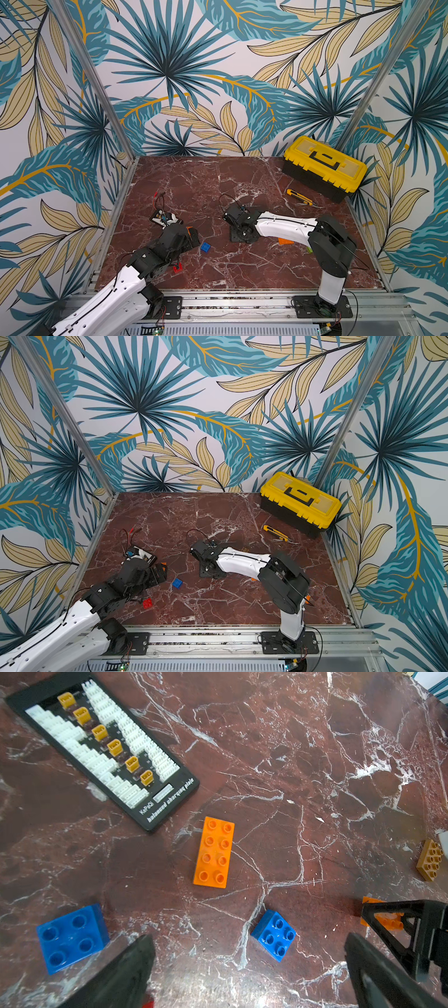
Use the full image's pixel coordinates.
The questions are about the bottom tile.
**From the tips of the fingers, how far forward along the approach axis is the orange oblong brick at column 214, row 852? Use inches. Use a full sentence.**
In the pointing direction, the distance still to close between the jaws and the orange oblong brick at column 214, row 852 is 4.1 inches.

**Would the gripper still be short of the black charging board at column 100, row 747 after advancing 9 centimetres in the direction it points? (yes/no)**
yes

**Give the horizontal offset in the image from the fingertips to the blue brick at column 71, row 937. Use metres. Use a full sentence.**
The horizontal offset in the image from the tool tip to the blue brick at column 71, row 937 is 0.123 metres left.

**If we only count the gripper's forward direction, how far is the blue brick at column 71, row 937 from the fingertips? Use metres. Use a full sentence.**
The forward distance from the fingertips along the tool axis to the blue brick at column 71, row 937 is 0.029 metres.

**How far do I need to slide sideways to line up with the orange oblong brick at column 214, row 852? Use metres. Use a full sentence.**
Measured sideways from the fingers, the position of the orange oblong brick at column 214, row 852 is 0.034 metres left.

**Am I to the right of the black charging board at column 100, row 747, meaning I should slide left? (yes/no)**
yes

